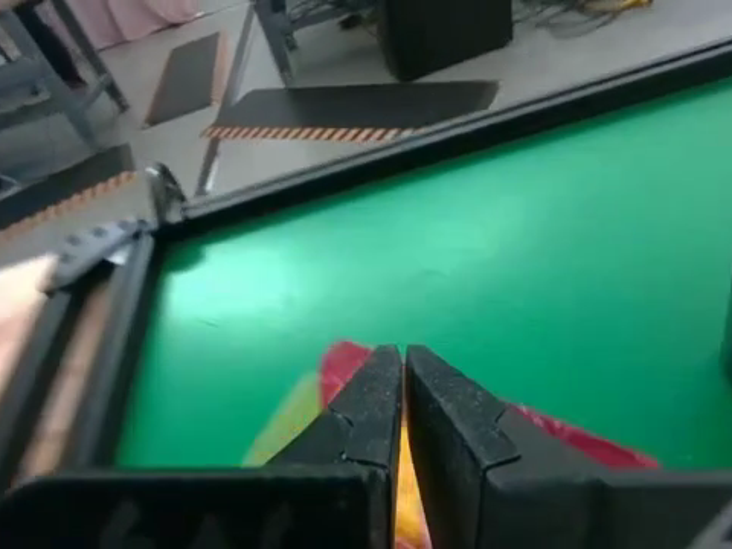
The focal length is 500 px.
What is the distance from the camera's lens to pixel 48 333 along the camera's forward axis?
0.969ft

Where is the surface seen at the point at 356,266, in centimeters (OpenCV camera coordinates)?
(-0.6, -0.5, 29.2)

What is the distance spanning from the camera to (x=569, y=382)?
207 millimetres

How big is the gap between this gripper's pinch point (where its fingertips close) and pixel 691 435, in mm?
137

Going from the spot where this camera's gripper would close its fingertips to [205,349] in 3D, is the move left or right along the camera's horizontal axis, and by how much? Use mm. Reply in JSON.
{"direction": "left", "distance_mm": 98}

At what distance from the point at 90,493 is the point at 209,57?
3817 mm

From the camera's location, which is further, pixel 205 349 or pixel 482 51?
pixel 482 51

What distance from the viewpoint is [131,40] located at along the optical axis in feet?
13.43

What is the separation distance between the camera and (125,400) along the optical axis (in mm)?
260

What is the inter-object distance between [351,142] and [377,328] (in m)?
1.96

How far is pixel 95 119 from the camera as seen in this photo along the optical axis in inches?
121.64

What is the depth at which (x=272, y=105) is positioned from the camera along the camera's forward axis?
2.58 metres

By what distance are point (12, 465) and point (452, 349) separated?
0.735 feet

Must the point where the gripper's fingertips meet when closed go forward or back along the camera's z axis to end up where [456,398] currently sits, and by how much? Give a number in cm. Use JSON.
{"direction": "back", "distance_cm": 3.2}

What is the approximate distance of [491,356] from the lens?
22.5 cm

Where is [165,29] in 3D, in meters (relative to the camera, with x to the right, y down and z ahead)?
(-1.690, -2.063, 4.118)

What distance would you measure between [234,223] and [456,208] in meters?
0.16

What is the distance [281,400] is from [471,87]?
223.8 cm

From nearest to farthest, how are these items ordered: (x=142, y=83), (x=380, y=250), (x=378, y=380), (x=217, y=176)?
(x=378, y=380), (x=380, y=250), (x=217, y=176), (x=142, y=83)

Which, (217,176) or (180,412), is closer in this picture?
(180,412)

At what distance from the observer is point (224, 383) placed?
25.4 centimetres

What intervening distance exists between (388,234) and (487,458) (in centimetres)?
24.9

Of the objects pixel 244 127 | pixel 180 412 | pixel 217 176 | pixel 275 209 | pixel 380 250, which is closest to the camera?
pixel 180 412

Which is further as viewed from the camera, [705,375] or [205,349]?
[205,349]

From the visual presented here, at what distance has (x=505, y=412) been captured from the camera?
0.07 m

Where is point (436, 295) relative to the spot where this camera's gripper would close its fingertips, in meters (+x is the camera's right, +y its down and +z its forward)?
(0.029, -0.009, 0.150)

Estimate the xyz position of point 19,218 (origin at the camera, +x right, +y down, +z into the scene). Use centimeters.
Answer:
(-172.0, -27.7, 239.8)
